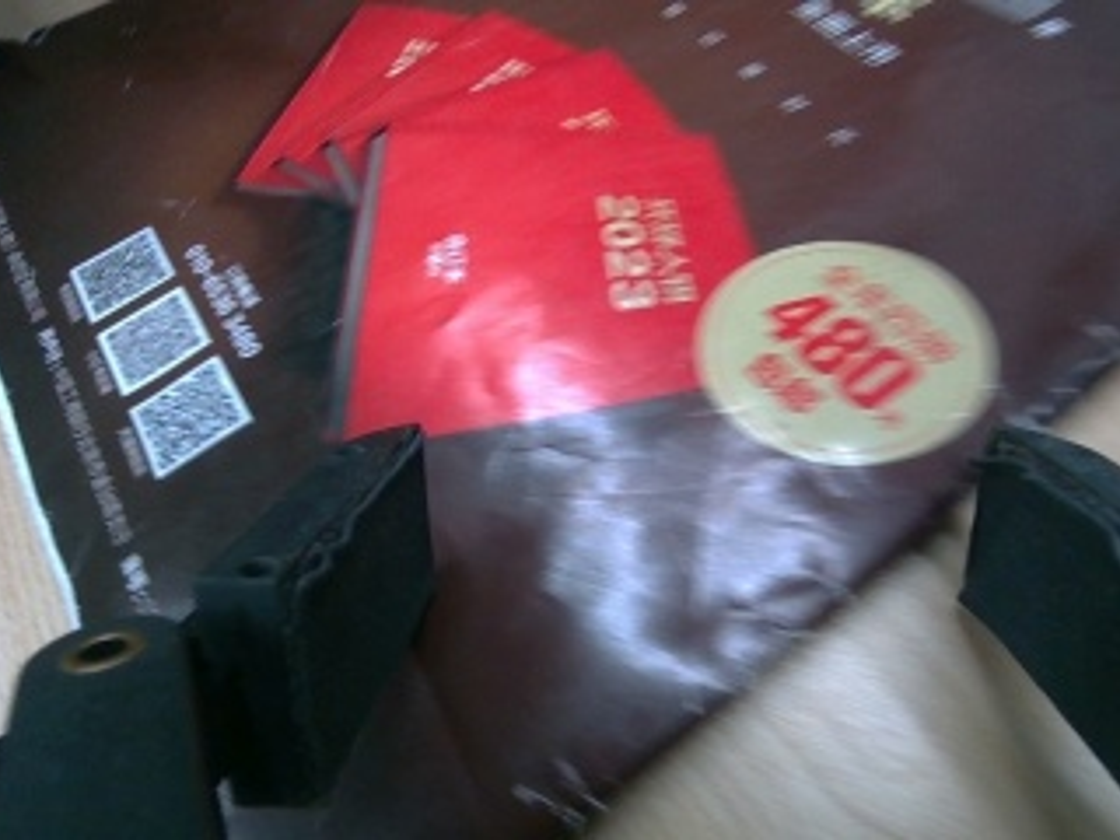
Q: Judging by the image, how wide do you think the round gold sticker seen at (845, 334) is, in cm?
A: Best guess: 4.4 centimeters.
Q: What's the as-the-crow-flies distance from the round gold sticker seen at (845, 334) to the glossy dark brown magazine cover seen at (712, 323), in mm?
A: Roughly 21 millimeters in a straight line.
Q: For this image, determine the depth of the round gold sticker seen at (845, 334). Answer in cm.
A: The depth is 11.7 centimeters.
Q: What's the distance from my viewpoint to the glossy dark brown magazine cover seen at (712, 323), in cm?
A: Estimated at 12.0 centimeters.
